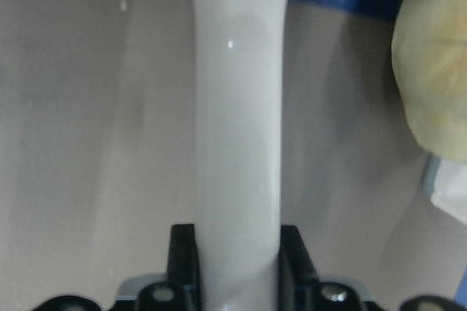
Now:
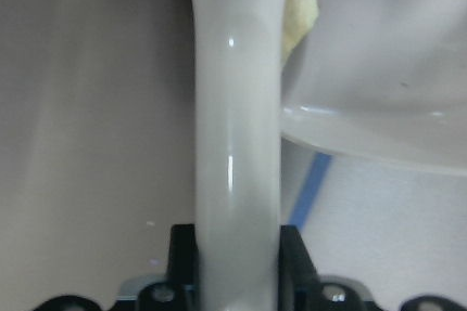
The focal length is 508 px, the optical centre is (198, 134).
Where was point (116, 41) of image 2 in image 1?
[317, 148]
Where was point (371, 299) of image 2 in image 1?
on the gripper
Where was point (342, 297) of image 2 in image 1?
on the gripper
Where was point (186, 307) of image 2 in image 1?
on the gripper
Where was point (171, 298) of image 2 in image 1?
on the gripper
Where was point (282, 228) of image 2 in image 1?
on the gripper
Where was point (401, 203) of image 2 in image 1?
out of view
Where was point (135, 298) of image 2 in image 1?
on the gripper
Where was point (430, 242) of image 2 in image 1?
out of view
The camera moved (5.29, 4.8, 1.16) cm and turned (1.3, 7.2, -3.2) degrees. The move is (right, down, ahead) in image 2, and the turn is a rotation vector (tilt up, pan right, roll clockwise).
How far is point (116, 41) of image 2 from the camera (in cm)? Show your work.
Match in image 1: (317, 148)
Lens distortion: small
Corrected for the turn = (317, 148) rotated by (-1.3, -7.2, 3.2) degrees = (250, 164)
Disparity in x = 250 − 116 = 134 px
Pixels from centre = 250 − 198 = 52 px
Depth = (focal length × move right − pixels from centre × move ahead) ÷ disparity = (508 × 5.29 − 52 × 1.16) ÷ 134 = (2687.32 − 60.32) ÷ 134 = 2627 ÷ 134 = 19.6 cm
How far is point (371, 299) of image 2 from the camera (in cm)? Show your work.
Match in image 1: it moves with the camera, so can't triangulate
Estimated depth ≈ 11.2 cm
